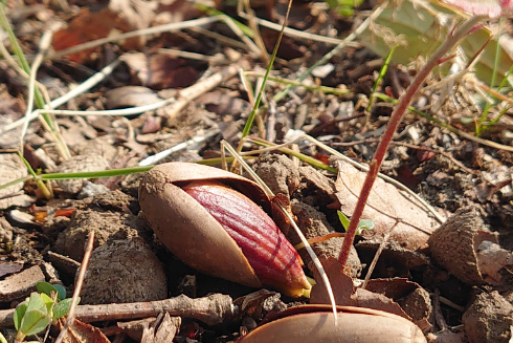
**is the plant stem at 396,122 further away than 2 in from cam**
Yes.

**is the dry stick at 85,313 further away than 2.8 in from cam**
Yes.

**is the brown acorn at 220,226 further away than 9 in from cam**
No.

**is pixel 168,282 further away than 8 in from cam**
No.

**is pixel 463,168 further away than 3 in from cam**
Yes.

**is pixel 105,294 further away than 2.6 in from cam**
Yes.

